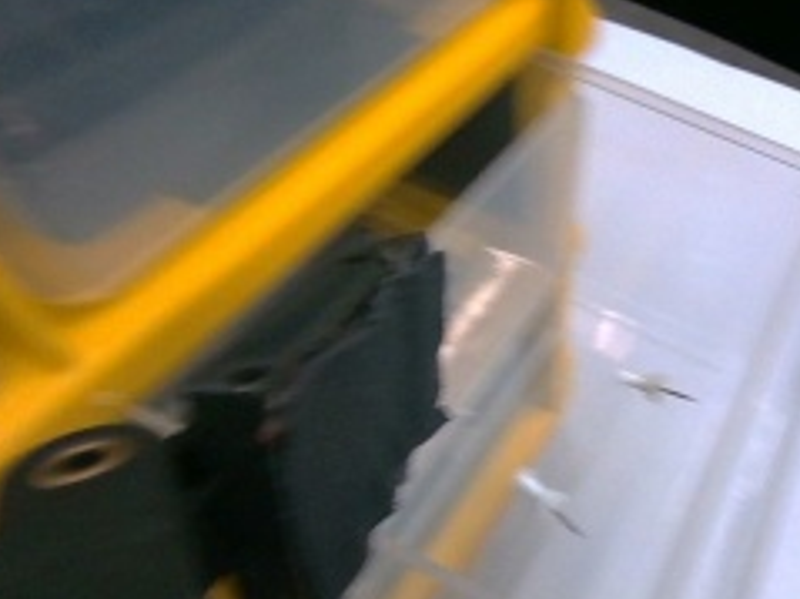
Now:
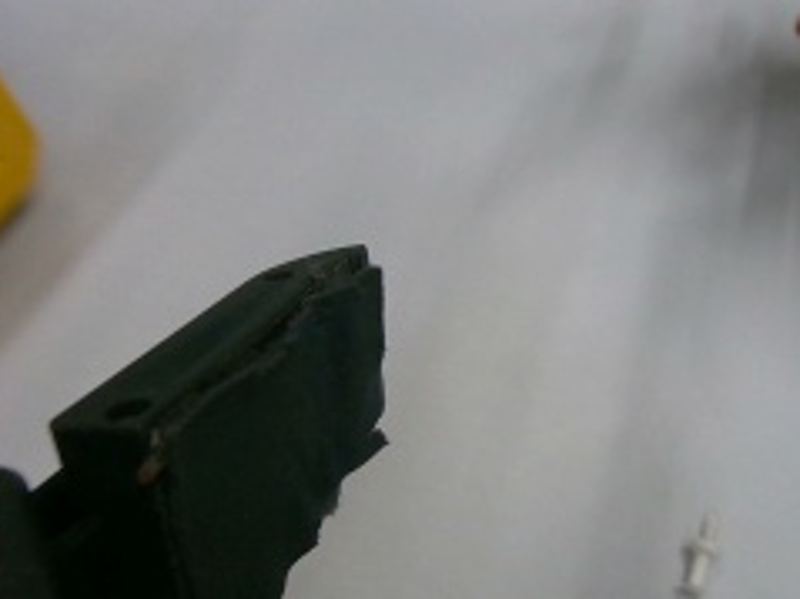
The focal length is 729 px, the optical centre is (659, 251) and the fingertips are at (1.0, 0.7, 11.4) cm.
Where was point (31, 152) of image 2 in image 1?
[564, 402]
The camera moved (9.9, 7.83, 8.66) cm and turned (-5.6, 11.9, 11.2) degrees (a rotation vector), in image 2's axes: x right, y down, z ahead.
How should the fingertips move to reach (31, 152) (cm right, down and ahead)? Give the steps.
Same point in image 1: (564, 402)
Lens distortion: small
Corrected for the turn = (564, 402) rotated by (5.6, -11.9, -11.2) degrees = (433, 365)
Disparity in x = 433 − 31 = 402 px
Pixels from centre = 433 − 659 = -226 px
Depth = (focal length × move right − pixels from centre × move ahead) ÷ disparity = (729 × 9.9 − (-226) × 8.66) ÷ 402 = (7217.1 − (-1957.16)) ÷ 402 = 9174.26 ÷ 402 = 22.8 cm
Right of the camera ≈ -19.9 cm
Down from the camera ≈ -3.2 cm
From the fingertips = (right, down, depth) − fingertips = (-19.9, -3.2, 22.8) − (1.0, 0.7, 11.4) = (-20.9, -3.9, 11.4) cm
Is that point where the fingertips would close? no
